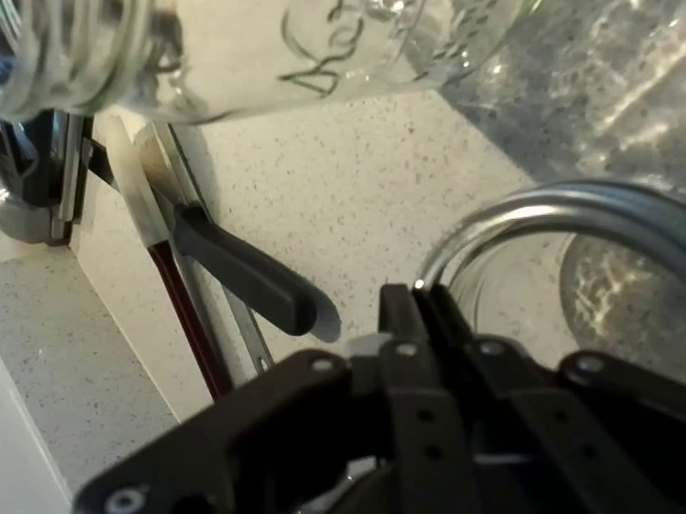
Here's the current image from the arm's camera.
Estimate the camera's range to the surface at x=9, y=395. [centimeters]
48.2 cm

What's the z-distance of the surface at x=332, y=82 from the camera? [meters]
0.158 m

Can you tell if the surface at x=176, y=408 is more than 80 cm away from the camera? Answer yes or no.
no

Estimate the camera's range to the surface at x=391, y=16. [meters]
0.148 m

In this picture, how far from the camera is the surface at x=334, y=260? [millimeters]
316 mm

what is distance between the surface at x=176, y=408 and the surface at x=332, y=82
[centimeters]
41.9 cm

